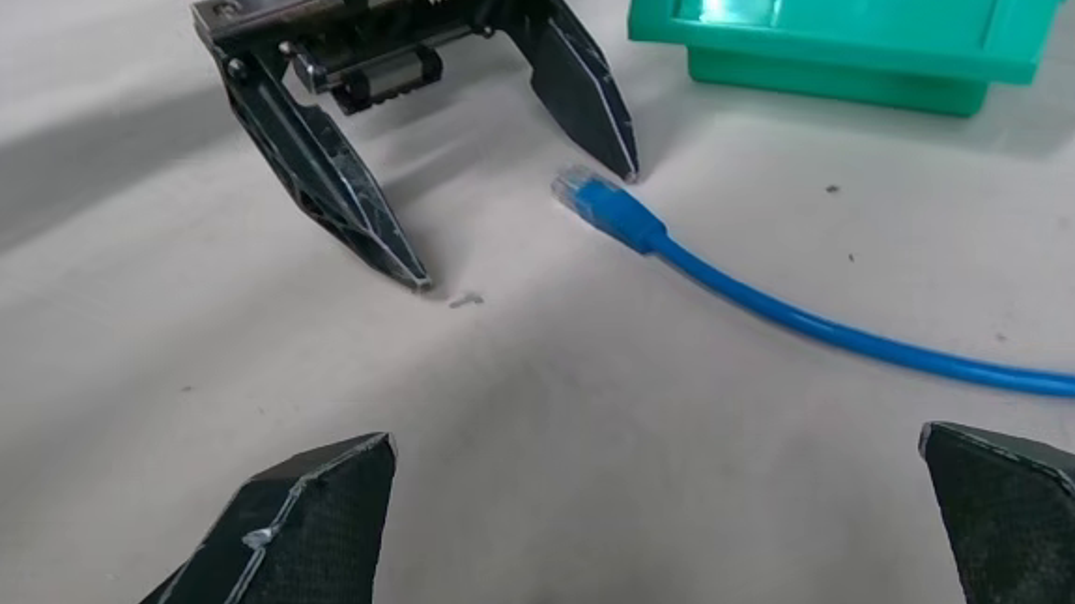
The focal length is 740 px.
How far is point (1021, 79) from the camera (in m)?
0.195
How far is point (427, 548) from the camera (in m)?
0.134
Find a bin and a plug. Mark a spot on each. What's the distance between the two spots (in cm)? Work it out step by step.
Bin: pixel (842, 34), depth ≈ 21.1 cm
Plug: pixel (599, 206), depth ≈ 19.6 cm
Difference across the image ≈ 8.8 cm
Depth difference = 21.1 - 19.6 = 1.5 cm
Straight-line distance = sqrt(difference across the image^2 + depth difference^2) = sqrt(8.8^2 + 1.5^2) = 8.9 cm
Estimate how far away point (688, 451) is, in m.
0.144
